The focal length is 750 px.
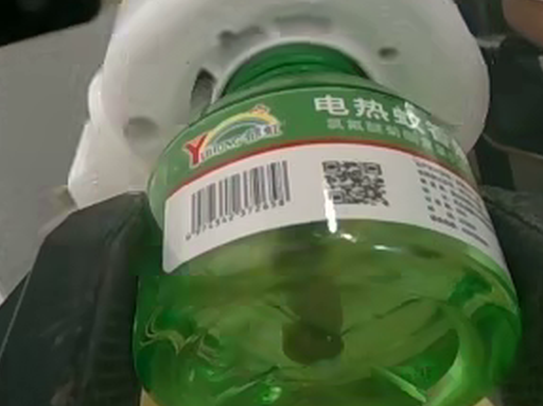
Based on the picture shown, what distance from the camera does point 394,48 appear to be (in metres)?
0.11

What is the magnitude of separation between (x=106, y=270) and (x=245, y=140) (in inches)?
0.77

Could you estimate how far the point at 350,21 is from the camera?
0.11 m

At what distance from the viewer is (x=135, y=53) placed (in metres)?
0.11

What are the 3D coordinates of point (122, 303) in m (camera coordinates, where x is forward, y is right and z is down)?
(0.074, -0.015, 0.010)

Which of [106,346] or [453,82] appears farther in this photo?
[453,82]

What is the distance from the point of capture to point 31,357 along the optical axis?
0.06 metres

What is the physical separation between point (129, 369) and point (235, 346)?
1.1 centimetres

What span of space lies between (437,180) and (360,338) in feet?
0.06

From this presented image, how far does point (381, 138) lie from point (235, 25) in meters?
0.04

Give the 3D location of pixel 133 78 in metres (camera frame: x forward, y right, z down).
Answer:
(0.113, -0.021, -0.019)

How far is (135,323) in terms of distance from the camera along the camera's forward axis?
0.08 metres

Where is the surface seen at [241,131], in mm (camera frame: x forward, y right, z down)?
(80, -3, -8)

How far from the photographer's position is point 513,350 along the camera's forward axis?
0.08 m

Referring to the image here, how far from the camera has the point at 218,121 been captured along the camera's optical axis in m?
0.08

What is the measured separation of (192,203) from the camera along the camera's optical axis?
78 millimetres

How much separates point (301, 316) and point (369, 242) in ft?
0.04

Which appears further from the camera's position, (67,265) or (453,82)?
(453,82)

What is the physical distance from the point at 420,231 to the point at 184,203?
25 mm

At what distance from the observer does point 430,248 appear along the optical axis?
71 millimetres
